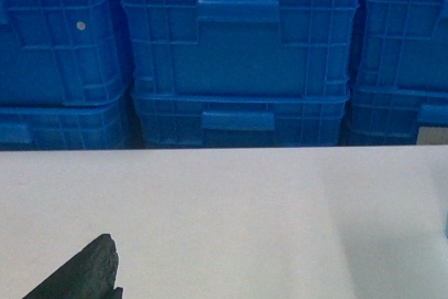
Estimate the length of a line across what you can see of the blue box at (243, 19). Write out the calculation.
True size: about 29.1 cm
Opposite edges: (129, 19), (352, 19)
Size in the image = 352 - 129 = 223 px
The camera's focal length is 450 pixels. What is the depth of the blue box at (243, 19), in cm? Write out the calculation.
Depth = focal length * true size / size in the image = 450 * 29.1 / 223 = 58.7 cm
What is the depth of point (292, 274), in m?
0.42
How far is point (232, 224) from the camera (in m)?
0.48
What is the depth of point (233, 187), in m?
0.54
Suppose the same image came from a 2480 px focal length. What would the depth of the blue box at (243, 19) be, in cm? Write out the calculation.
Depth = focal length * true size / size in the image = 2480 * 29.1 / 223 = 323.6 cm
